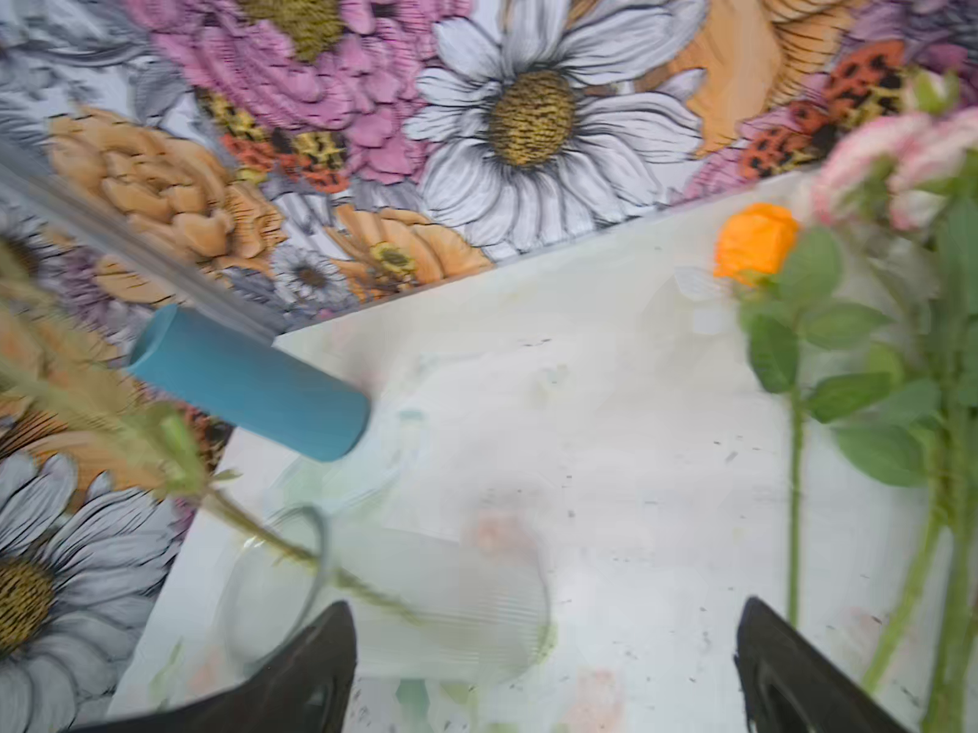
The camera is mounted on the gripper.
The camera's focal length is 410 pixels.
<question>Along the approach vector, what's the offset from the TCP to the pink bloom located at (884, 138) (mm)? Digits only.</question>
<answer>263</answer>
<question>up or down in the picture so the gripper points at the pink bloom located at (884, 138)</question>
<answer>up</answer>
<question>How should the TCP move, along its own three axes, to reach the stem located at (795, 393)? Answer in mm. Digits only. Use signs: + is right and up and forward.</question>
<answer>(+181, -53, +206)</answer>
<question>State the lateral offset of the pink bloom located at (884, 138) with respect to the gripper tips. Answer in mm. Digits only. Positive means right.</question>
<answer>+232</answer>
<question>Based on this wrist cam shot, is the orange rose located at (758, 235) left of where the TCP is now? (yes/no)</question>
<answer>No</answer>
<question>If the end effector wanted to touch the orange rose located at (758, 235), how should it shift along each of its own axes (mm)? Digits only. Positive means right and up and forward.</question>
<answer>(+167, +40, +282)</answer>
